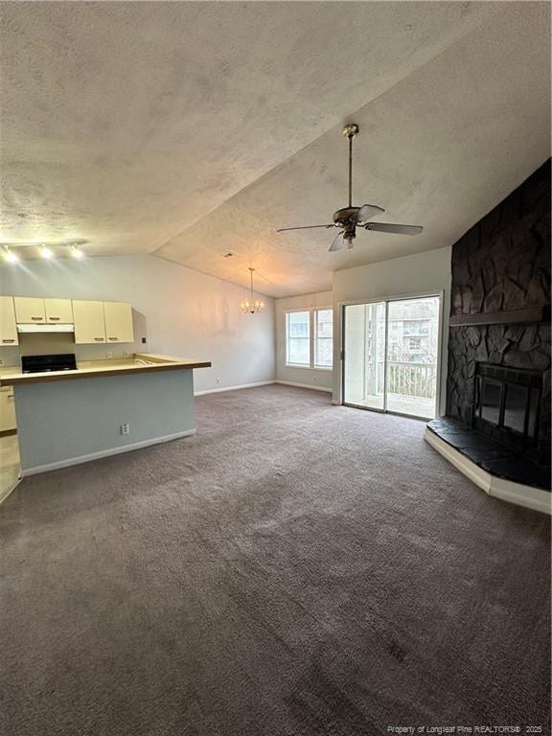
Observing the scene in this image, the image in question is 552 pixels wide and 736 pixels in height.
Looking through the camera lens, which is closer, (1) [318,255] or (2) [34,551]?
(2) [34,551]

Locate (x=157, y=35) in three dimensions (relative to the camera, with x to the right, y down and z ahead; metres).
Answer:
(-0.56, -1.56, 1.42)

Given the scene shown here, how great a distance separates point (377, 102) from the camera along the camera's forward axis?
7.48ft

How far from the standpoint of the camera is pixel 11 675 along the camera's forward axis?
132 centimetres

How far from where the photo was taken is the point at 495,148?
2600 millimetres

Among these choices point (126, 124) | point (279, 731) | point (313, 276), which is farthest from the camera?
point (313, 276)

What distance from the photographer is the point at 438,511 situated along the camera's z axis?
2.48 m

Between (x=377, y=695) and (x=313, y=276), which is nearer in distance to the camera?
(x=377, y=695)

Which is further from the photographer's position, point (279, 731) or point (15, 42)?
point (15, 42)

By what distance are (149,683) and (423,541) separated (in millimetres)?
1787

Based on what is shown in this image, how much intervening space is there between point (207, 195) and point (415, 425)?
4292mm

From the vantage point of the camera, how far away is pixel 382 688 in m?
1.25

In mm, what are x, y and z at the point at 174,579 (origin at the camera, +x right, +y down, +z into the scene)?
(-620, 1295, 1858)

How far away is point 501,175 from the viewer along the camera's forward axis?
2967mm

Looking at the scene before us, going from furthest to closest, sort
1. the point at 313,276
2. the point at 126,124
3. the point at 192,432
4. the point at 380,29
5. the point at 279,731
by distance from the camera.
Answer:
the point at 313,276 → the point at 192,432 → the point at 126,124 → the point at 380,29 → the point at 279,731

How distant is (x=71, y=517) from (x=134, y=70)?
307 cm

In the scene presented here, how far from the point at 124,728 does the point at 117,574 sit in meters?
0.88

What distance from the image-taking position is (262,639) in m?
1.47

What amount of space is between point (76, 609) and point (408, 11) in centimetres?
358

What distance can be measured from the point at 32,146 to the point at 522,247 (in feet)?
13.9

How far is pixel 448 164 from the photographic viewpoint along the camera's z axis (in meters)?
2.85

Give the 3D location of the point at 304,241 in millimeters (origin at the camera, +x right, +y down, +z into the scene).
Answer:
(443, -1976, 4754)

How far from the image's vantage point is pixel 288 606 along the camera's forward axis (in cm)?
165
